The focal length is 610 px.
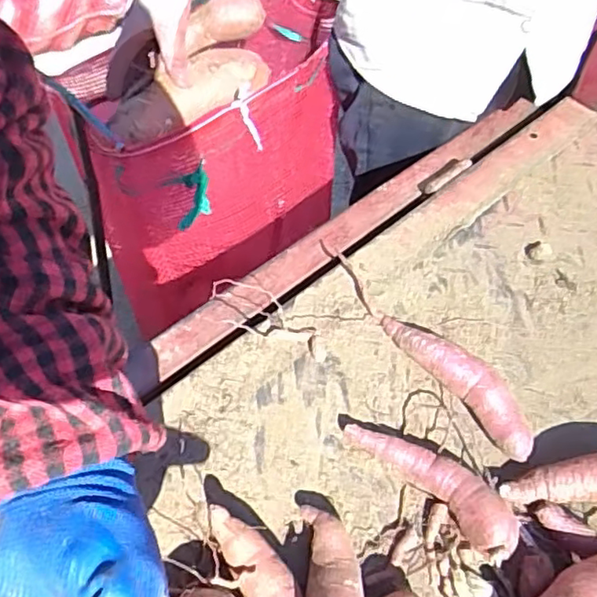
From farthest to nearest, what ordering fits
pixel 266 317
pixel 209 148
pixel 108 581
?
pixel 209 148 > pixel 266 317 > pixel 108 581

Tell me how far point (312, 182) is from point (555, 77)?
0.305 metres

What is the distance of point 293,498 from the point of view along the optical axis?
1.404ft

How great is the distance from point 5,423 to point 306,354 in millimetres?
263

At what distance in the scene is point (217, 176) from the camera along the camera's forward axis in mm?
677

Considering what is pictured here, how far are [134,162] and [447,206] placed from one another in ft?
1.032

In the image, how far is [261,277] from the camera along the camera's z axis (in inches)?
22.28

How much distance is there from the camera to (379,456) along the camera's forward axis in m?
0.442

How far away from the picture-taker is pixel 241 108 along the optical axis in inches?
25.33

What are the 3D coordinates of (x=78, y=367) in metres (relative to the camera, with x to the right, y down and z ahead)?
(-0.095, 0.030, 0.266)

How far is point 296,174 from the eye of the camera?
29.78 inches

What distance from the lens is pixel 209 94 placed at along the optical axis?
67.0cm

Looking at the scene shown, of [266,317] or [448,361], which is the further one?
[266,317]

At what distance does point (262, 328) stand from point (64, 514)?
0.900 feet

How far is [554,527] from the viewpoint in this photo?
410 mm

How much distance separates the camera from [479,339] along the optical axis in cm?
50.6

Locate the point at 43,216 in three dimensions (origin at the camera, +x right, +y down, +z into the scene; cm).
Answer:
(-11.7, -3.8, 28.2)

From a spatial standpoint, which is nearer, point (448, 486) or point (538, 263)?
point (448, 486)

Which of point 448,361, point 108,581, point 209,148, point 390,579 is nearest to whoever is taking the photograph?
point 108,581

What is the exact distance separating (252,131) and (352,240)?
7.09 inches

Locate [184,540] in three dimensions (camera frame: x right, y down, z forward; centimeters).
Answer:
(-7.6, 16.1, 40.9)

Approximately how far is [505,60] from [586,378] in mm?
310

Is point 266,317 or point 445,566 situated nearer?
point 445,566
